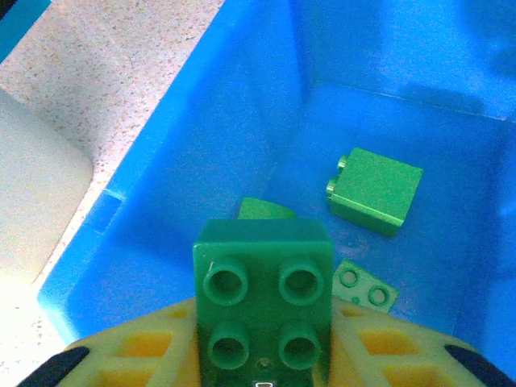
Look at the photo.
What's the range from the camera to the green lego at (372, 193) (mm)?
about 165 mm
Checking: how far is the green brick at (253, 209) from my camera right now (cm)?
about 17.4 cm
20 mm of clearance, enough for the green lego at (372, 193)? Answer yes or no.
no
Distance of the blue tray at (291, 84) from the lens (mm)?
about 190 mm
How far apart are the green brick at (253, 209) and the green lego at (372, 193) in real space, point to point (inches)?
about 2.5 in
